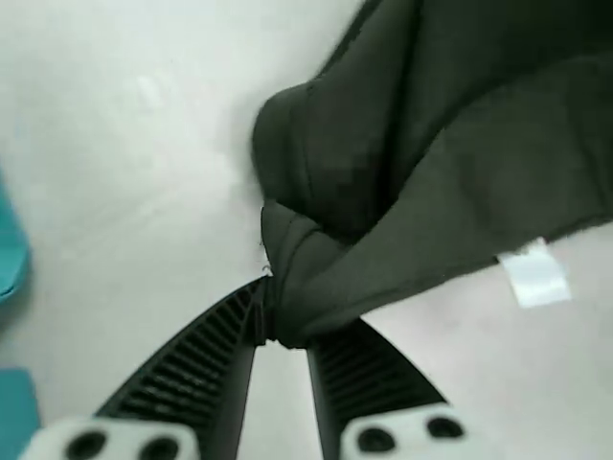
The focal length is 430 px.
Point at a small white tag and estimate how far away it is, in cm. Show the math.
Position in the image: (533, 273)
Edges: (512, 287), (560, 265)
Span in the image = √((560 - 512)² + (287 - 265)²) = 53 px
Physical span ≈ 1.7 cm
Distance = focal length · physical span / span in the image = 430 · 1.7 / 53 = 13.8 cm
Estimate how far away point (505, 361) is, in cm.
15.3
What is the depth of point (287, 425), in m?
0.17
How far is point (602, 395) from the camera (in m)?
0.15
